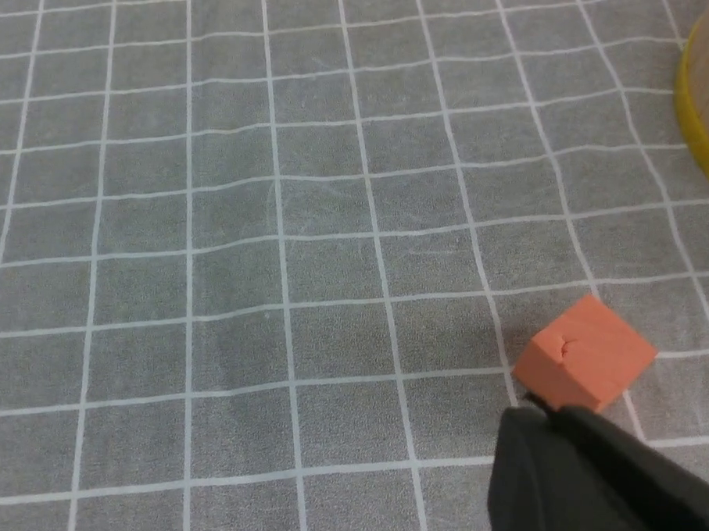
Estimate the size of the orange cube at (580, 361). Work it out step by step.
Physical size ≈ 4.4 cm
Endpoints: (545, 400), (621, 318)
Apparent size = √((621 − 545)² + (400 − 318)²) = 112 px
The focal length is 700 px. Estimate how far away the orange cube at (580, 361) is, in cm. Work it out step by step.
Distance = focal length × physical size ÷ apparent size = 700 × 4.4 ÷ 112 = 27.5 cm
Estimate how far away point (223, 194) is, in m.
0.37
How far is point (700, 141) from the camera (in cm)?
35.9
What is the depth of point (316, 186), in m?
0.37
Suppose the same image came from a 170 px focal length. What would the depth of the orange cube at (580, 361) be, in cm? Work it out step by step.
Distance = focal length × physical size ÷ apparent size = 170 × 4.4 ÷ 112 = 6.7 cm
